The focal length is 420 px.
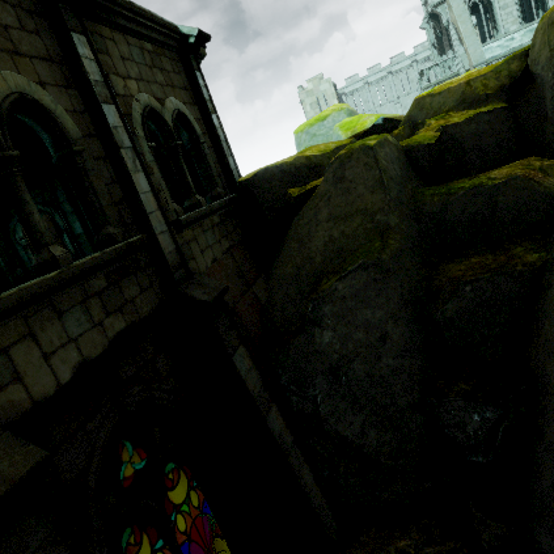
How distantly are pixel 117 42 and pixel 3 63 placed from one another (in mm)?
2707

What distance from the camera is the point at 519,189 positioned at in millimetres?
6908

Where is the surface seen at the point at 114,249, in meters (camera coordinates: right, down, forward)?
(-1.87, -0.31, 4.61)

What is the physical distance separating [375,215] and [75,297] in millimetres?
4883

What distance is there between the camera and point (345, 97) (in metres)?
72.7

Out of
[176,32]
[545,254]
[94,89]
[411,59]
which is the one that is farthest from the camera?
[411,59]

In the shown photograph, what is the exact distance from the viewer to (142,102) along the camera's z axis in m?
6.56

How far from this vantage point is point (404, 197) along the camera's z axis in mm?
7331

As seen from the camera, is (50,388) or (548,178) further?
(548,178)

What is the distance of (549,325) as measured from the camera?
18.8 ft

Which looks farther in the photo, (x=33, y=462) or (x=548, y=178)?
(x=548, y=178)

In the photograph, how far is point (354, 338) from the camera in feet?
22.5

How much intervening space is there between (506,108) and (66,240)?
12360 mm

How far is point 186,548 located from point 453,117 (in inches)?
403

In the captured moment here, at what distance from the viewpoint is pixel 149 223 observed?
5.49 meters

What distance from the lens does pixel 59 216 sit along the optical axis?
13025 mm

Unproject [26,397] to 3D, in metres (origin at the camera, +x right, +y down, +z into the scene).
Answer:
(-2.12, 1.02, 3.28)

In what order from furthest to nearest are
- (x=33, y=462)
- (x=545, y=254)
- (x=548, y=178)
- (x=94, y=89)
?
(x=548, y=178) > (x=545, y=254) > (x=94, y=89) > (x=33, y=462)

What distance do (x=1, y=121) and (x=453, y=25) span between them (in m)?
40.3

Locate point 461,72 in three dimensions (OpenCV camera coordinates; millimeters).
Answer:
(14749, -16622, 37203)

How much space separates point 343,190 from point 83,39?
4458 millimetres

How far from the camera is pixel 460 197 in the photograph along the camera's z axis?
709 centimetres

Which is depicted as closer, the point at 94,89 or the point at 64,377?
the point at 64,377
